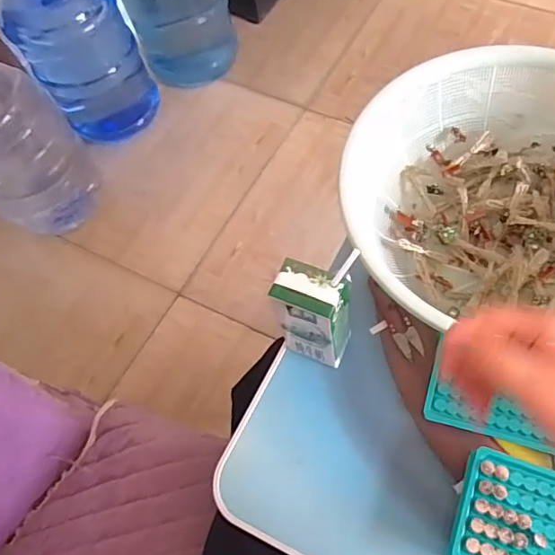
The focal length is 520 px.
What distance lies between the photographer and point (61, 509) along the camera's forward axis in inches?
22.40

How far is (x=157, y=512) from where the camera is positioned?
0.545 metres

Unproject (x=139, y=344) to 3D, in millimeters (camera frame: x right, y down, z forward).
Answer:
(-283, 142, 1123)

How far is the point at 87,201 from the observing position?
4.145 ft

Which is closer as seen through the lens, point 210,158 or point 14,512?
point 14,512

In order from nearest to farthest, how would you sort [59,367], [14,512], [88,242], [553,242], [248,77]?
1. [553,242]
2. [14,512]
3. [59,367]
4. [88,242]
5. [248,77]

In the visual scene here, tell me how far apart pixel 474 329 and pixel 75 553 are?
18.51 inches

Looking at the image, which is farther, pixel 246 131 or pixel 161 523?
pixel 246 131

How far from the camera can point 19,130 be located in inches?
42.31

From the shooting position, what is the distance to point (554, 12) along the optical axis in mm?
1402

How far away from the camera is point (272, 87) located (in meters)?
1.400

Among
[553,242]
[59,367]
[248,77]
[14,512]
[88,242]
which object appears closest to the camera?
[553,242]

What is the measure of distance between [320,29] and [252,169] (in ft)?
1.690

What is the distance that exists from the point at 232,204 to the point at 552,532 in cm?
100.7

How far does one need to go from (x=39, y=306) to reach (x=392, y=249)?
36.34 inches

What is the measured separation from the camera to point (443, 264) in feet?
1.753

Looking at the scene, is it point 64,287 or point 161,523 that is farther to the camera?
point 64,287

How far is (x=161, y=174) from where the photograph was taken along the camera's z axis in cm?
128.3

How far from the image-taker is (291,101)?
1.379m

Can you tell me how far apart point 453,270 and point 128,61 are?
1.050 meters

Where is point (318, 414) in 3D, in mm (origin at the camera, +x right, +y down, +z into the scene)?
(41, 134, 498)

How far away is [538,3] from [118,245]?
4.336ft

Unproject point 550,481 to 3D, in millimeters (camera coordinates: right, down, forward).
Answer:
(230, 172, 405)
